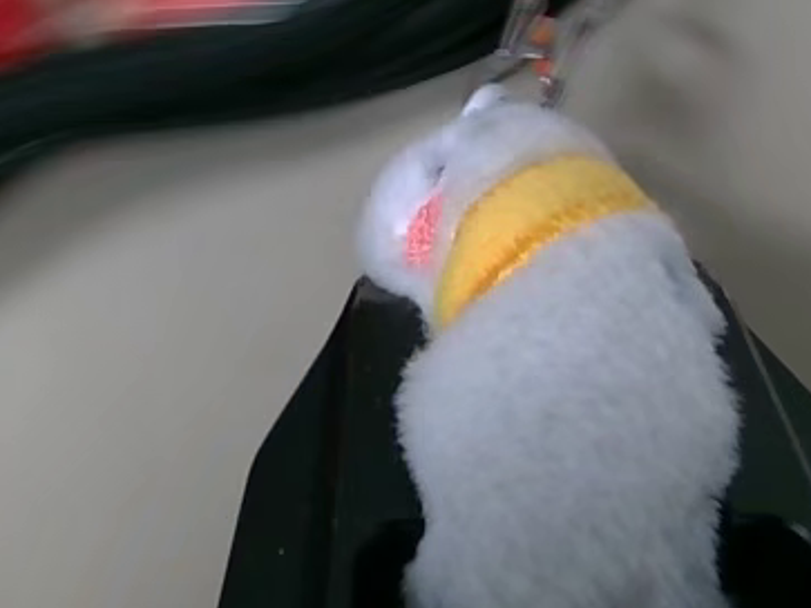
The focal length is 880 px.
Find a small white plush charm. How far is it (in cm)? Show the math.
Position in the image: (568, 421)
Endpoints: (397, 409), (723, 366)
Apparent size = √((723 - 397)² + (409 - 366)²) = 329 px
Real size ≈ 2.4 cm
Depth = focal length · real size / apparent size = 880 · 2.4 / 329 = 6.4 cm
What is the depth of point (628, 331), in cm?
6.2
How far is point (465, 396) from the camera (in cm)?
6.2
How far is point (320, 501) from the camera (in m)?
0.06
